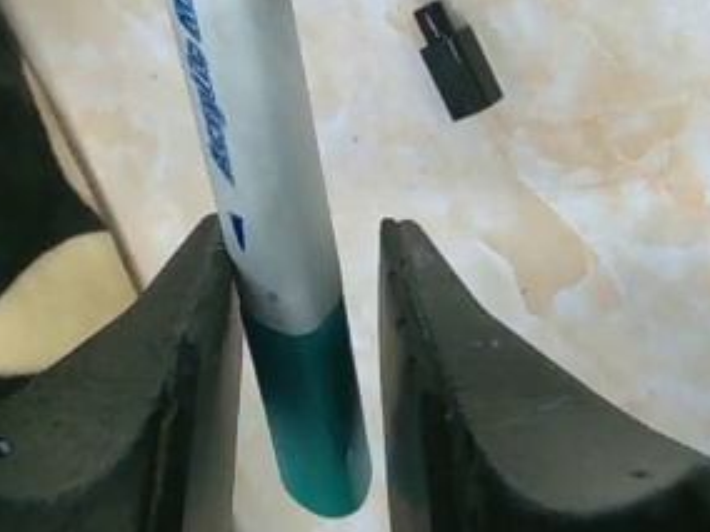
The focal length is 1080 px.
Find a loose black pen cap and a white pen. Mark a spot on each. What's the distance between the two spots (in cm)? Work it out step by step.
Loose black pen cap: at (453, 58), depth ~ 29.9 cm
White pen: at (253, 116), depth ~ 11.4 cm
Difference across the image ~ 4.7 cm
Depth difference = 29.9 - 11.4 = 18.5 cm
Distance = sqrt(difference across the image**2 + depth difference**2) = sqrt(4.7**2 + 18.5**2) = 19.1 cm
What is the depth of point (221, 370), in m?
0.113
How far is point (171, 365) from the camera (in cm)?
9.3
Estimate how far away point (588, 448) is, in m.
0.074
